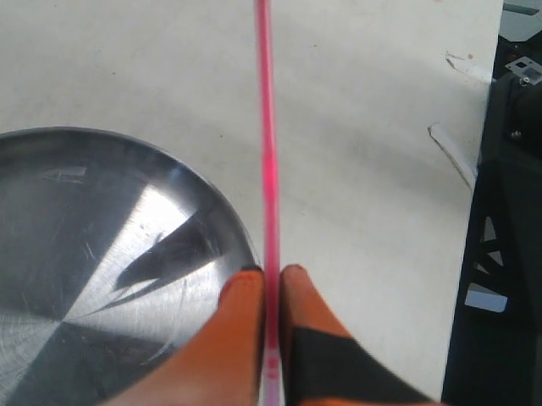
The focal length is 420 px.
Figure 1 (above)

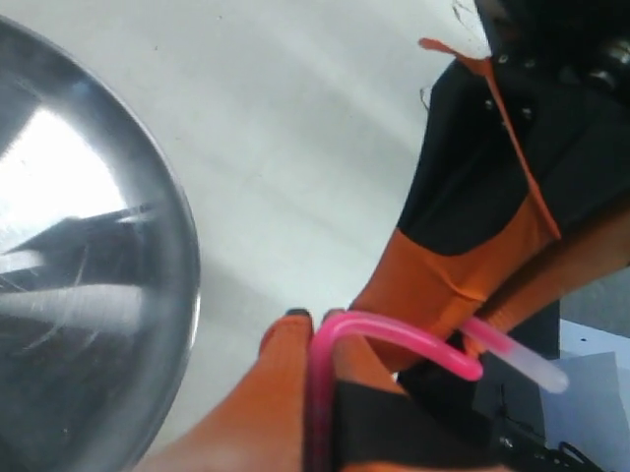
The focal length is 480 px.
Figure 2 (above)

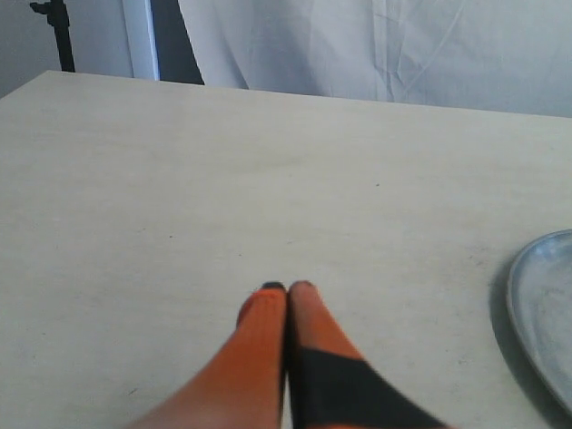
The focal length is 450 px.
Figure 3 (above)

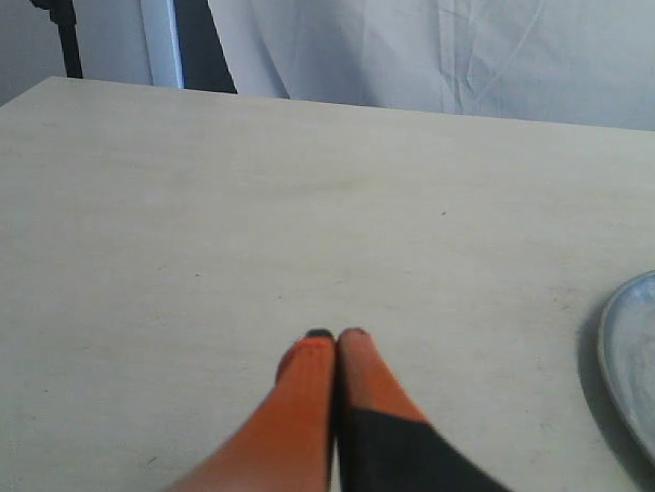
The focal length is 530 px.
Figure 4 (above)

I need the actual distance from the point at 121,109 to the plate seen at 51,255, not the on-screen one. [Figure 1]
Approximately 118 millimetres.

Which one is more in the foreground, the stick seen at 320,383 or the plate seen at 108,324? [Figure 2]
Pretty sure it's the stick.

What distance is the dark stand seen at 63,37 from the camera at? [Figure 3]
The depth is 698 millimetres.

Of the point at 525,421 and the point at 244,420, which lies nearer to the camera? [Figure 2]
The point at 244,420, it seems.

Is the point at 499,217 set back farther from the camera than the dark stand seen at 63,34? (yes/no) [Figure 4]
no

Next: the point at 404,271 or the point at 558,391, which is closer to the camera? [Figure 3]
It looks like the point at 558,391 is nearer.

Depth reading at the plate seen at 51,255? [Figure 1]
Depth: 274 millimetres.

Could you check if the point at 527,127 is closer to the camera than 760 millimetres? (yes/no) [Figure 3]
yes

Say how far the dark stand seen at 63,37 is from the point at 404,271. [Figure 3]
Just about 645 millimetres.

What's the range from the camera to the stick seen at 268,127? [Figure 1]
Somewhere near 347 millimetres.

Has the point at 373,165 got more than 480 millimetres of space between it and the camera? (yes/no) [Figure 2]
no

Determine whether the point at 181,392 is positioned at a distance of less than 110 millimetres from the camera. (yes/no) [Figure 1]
yes

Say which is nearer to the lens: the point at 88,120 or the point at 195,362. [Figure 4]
The point at 195,362 is the nearer one.

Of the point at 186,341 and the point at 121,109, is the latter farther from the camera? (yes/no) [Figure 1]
yes

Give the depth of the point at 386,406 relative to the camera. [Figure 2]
Somewhere near 76 millimetres.

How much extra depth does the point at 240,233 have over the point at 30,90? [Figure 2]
Depth difference is 48 millimetres.

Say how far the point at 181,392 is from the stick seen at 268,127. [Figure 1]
~298 millimetres

